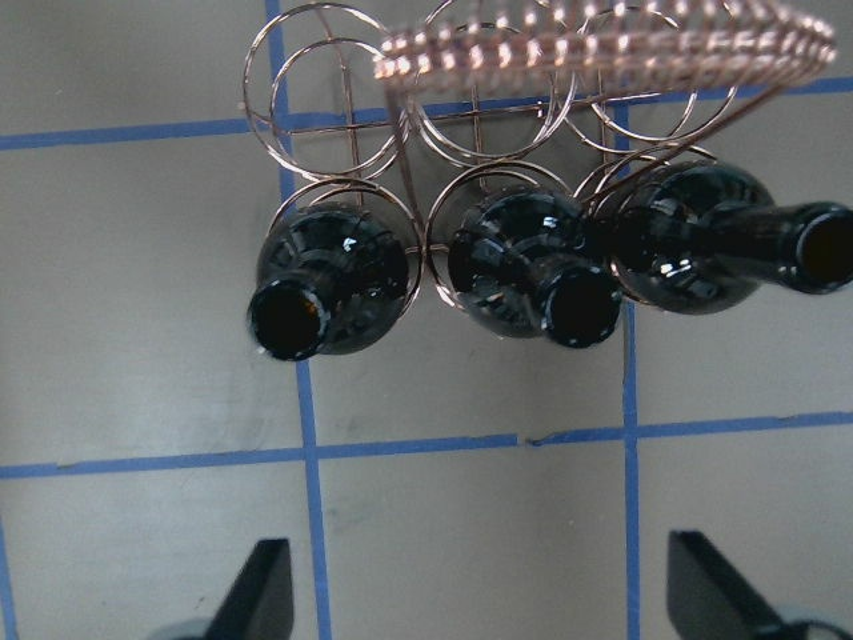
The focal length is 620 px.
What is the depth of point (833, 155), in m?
0.433
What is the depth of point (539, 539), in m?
0.466
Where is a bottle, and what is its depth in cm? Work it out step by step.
Position in the image: (695, 232)
Opposite edges: (714, 163), (738, 301)
Apparent size = sqrt((738 - 714)^2 + (301 - 163)^2) = 140 px
True size: about 6.4 cm
Distance from the camera = focal length * true size / apparent size = 620 * 6.4 / 140 = 28.3 cm
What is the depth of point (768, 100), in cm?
42.7
